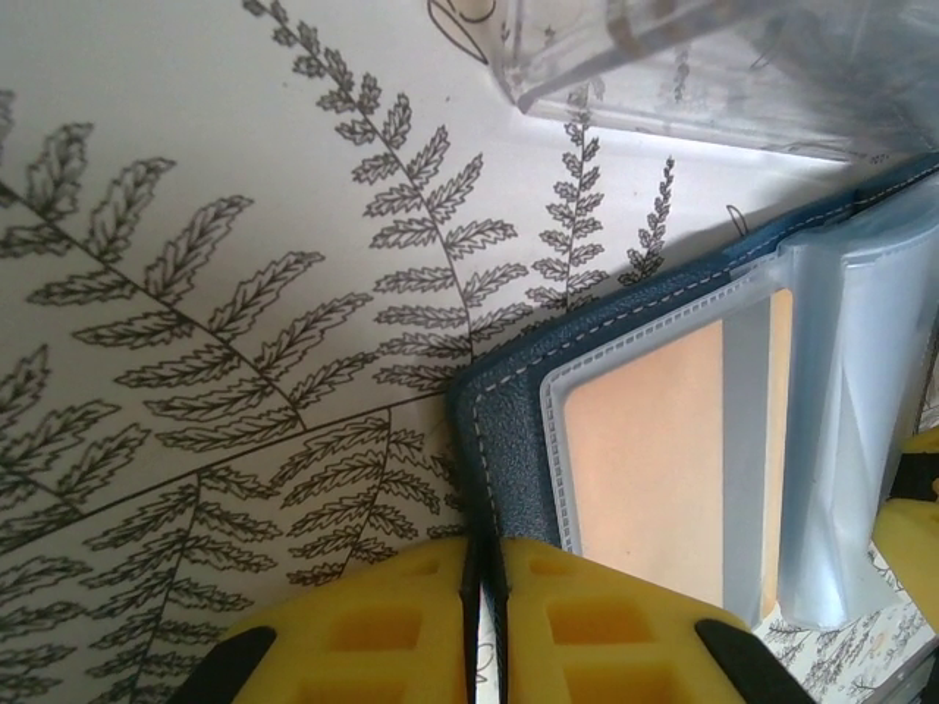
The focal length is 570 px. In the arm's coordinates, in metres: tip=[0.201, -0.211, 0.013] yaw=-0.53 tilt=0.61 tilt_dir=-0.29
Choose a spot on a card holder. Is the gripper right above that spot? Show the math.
Card holder: pixel (496, 418)
Going straight down, the gripper lands at: (478, 555)
Error right in the image ≈ -0.001 m
Error up in the image ≈ 0.027 m
Image right, in the arm's axes = (cos(yaw), sin(yaw)) = (cos(-0.53), sin(-0.53)) = (0.863, -0.506)
Image up, in the arm's axes = (-sin(yaw), cos(yaw)) = (0.506, 0.863)
Move = error right × image right + error up × image up = -0.001 × (0.863, -0.506) + 0.027 × (0.506, 0.863) = (0.013, 0.024) m
Target = tip + move = (0.201, -0.211) + (0.013, 0.024) = (0.214, -0.187) m
Distance to move = √(0.013² + 0.024²) = 0.027 m
Lined up (within 0.02 m)? 0.027 ≥ 0.02, so no
